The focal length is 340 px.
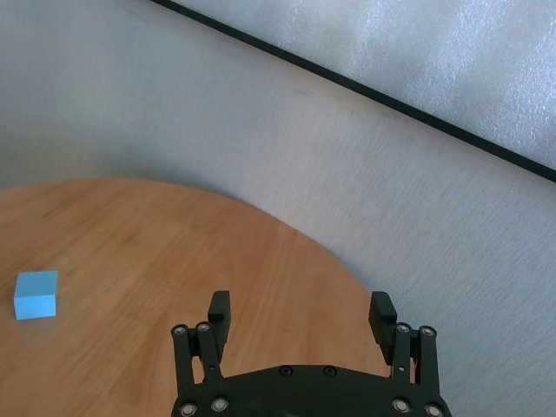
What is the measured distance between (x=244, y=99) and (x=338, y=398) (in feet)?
1.593

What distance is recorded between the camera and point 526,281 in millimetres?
439

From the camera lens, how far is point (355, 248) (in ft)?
1.748

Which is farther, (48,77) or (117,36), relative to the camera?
(48,77)

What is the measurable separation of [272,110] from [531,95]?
0.315 meters

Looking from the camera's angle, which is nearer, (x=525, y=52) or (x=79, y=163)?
(x=525, y=52)

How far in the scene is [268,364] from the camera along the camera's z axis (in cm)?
35.0

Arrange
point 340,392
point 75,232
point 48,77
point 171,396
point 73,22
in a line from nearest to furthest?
point 340,392 < point 171,396 < point 75,232 < point 73,22 < point 48,77

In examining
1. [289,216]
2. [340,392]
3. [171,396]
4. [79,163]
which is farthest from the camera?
[79,163]

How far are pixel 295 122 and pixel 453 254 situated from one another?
289mm

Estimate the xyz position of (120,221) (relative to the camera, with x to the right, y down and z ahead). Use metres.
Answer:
(-0.210, 0.014, 0.454)

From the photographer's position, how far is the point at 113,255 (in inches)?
15.81

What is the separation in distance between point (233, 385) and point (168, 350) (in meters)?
0.255

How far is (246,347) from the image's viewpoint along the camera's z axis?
14.08 inches

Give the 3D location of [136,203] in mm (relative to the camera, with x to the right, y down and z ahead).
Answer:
(-203, -10, 493)

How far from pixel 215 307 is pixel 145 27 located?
555 millimetres

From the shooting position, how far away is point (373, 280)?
1.768 feet

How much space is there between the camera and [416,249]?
49.0 cm

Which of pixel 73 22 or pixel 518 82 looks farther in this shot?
pixel 73 22

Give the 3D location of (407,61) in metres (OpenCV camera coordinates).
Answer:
(0.148, -0.171, 0.389)

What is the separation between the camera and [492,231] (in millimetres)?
436

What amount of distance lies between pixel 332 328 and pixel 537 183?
294mm

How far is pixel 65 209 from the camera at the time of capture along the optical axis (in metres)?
0.437
